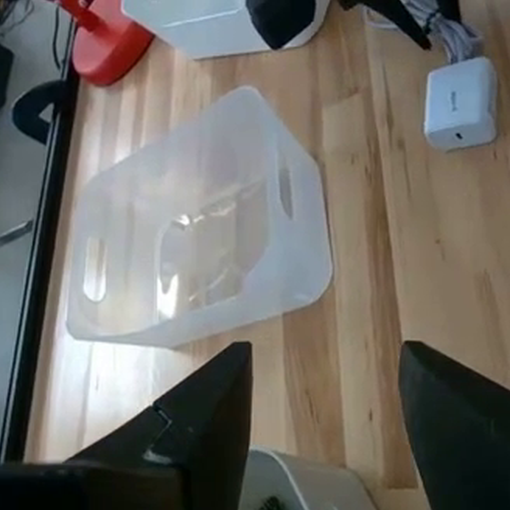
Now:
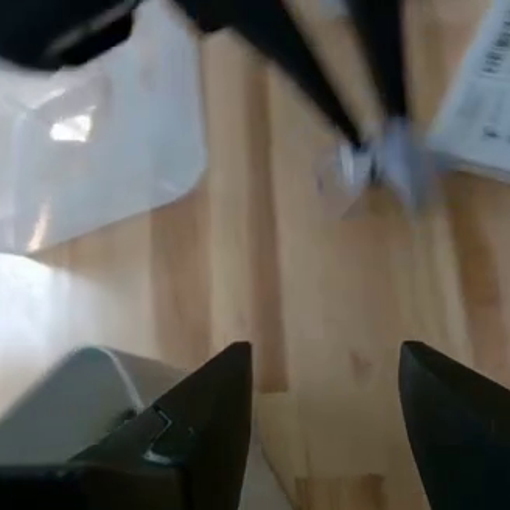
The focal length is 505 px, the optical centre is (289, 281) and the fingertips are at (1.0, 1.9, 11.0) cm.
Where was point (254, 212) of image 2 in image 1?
[378, 319]
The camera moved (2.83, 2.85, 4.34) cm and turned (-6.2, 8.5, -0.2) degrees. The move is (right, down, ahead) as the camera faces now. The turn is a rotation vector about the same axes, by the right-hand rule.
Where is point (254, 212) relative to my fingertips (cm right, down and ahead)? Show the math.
Match in image 1: (378, 319)
Lens distortion: small
Corrected for the turn = (378, 319) rotated by (6.2, -8.5, 0.2) degrees = (302, 264)
Parallax in y = 264 - 212 = 52 px
Pixels from centre = 264 - 281 = -17 px
Depth = (focal length * move down - pixels from centre * move ahead) / parallax = (505 * 2.85 - (-17) * 4.34) / 52 = (1439.25 - (-73.78)) / 52 = 1513.03 / 52 = 29.1 cm
Right of the camera = (x - centre x) * depth / focal length = (254 - 289) * 29.1 / 505 = -2.0 cm
Down from the camera = (y - centre y) * depth / focal length = (212 - 281) * 29.1 / 505 = -4.0 cm
Offset = (right, down, depth) - fingertips = (-2.0, -4.0, 29.1) - (1.0, 1.9, 11.0) = (-3.0, -5.9, 18.1) cm
Would closing now pinch that exact spot? no
